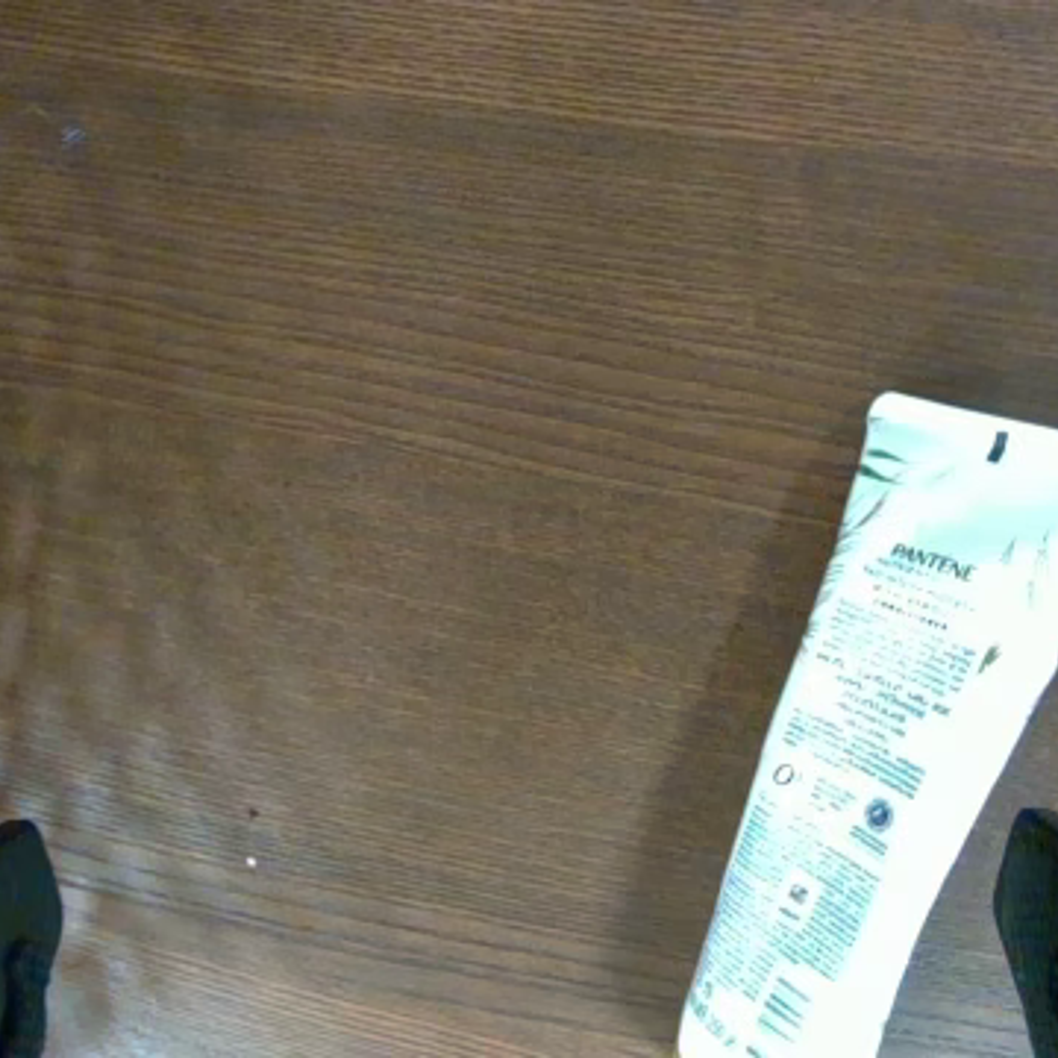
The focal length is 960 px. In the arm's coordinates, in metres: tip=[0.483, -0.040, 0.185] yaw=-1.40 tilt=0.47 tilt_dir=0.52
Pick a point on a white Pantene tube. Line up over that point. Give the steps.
White Pantene tube: at (997, 509)
Spot straight below the gripper: (640, 632)
Offset right in the picture ~ 0.089 m
Offset up in the picture ~ 0.037 m
Picture right, in the arm's axes = (cos(yaw), sin(yaw)) = (cos(-1.40), sin(-1.40)) = (0.170, -0.985)
Picture up, in the arm's axes = (-sin(yaw), cos(yaw)) = (0.985, 0.170)
Move = offset right * picture right + offset up * picture up = 0.089 * (0.170, -0.985) + 0.037 * (0.985, 0.170) = (0.052, -0.081) m
Target = tip + move = (0.483, -0.040) + (0.052, -0.081) = (0.535, -0.121) m
Distance to move = sqrt(0.052**2 + (-0.081)**2) = 0.096 m
Lined up to begin with (within 0.02 m)? 0.096 >= 0.02, so no
